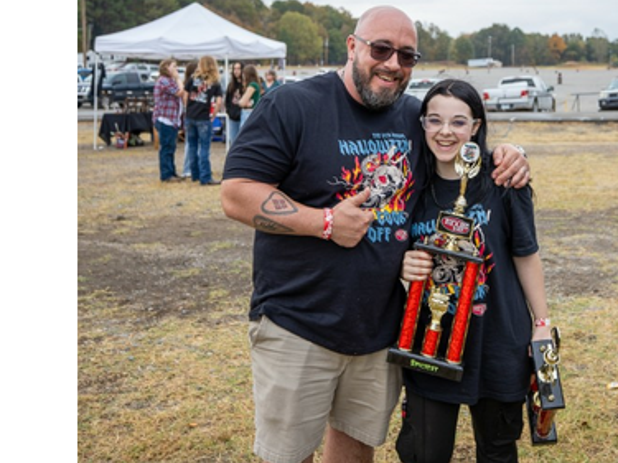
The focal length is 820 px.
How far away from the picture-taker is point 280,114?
2.41 meters

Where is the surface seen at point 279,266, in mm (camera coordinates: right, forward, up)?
(-88, 2518, -104)

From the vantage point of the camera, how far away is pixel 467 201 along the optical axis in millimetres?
2491

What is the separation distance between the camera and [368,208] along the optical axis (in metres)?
2.45

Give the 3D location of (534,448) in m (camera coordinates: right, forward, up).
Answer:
(1.04, 3.73, -1.01)

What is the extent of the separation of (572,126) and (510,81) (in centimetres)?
852

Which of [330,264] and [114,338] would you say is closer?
[330,264]

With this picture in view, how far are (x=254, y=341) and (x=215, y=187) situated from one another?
971 cm

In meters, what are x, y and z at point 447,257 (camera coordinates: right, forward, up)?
(0.41, 2.43, -0.08)

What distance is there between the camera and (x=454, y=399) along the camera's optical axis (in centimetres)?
249

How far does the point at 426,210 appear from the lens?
2557 millimetres

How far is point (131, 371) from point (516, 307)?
2962mm

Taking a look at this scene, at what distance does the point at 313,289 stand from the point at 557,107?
1439 inches

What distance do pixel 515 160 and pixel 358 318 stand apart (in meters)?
0.68

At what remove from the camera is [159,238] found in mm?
8767

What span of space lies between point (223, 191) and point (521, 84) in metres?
30.8

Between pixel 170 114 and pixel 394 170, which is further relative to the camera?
pixel 170 114

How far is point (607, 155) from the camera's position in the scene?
1556cm

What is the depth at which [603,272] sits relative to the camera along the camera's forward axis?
6.64 metres

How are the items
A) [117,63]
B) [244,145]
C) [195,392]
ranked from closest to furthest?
[244,145] → [195,392] → [117,63]

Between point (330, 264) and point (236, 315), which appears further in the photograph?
point (236, 315)

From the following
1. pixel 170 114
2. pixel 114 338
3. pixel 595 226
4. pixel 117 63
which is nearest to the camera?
pixel 114 338

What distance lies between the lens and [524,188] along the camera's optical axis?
8.33 ft
